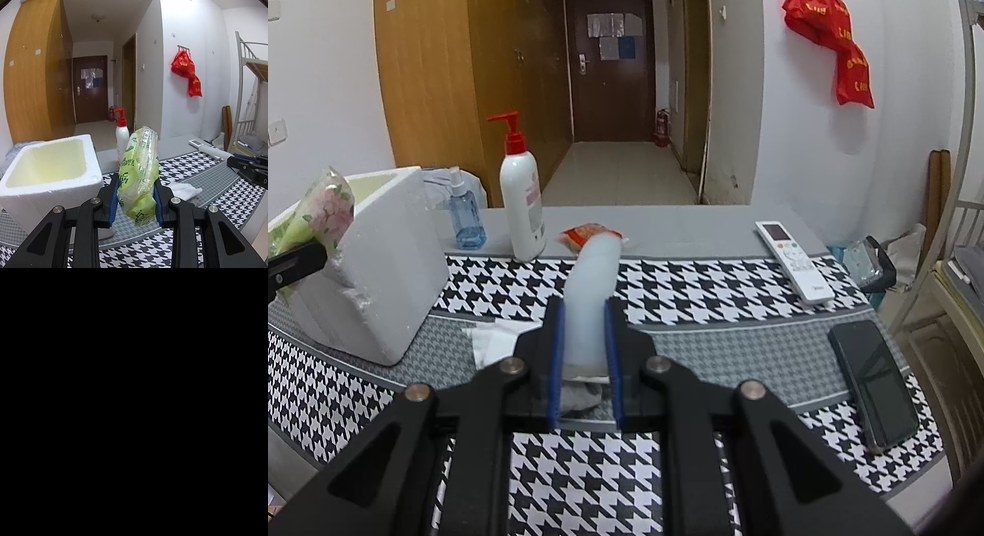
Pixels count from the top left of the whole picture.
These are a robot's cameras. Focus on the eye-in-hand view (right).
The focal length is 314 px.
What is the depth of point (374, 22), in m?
1.118
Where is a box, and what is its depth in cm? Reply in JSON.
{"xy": [379, 266], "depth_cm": 25.8}
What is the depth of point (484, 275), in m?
0.407
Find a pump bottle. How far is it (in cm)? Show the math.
Location: (523, 209)
Edges: (507, 112), (533, 259)
Apparent size = √((533 − 507)² + (259 − 112)²) = 149 px
Actual size ≈ 19.8 cm
Distance = focal length × actual size / apparent size = 314 × 19.8 / 149 = 41.7 cm
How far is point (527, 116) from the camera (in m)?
2.102
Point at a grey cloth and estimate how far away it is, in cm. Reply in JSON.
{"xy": [581, 395], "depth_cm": 22.1}
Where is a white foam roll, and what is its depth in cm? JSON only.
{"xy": [591, 297], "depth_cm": 12.7}
